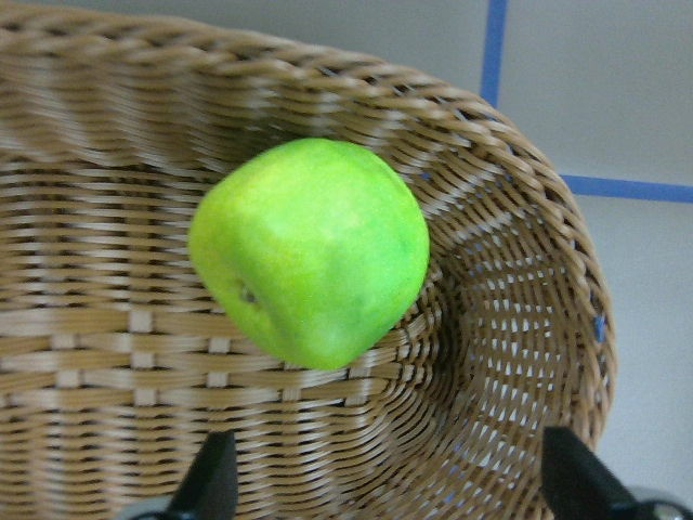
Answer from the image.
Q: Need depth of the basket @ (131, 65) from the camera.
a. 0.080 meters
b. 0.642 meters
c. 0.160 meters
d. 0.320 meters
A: c. 0.160 meters
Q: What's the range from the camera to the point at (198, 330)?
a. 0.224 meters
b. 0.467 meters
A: a. 0.224 meters
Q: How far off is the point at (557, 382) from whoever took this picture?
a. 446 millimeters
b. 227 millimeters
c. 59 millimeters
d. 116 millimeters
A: b. 227 millimeters
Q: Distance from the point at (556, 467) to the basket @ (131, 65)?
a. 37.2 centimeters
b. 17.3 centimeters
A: b. 17.3 centimeters
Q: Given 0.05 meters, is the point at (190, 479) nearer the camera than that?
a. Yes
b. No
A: b. No
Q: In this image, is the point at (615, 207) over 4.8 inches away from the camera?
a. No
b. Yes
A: b. Yes
